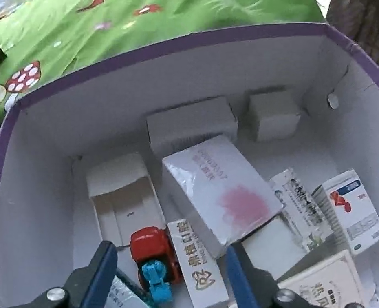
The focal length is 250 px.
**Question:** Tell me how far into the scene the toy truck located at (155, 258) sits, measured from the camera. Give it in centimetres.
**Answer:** about 18.7 centimetres

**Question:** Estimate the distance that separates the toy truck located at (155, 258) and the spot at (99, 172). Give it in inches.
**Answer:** about 4.1 inches

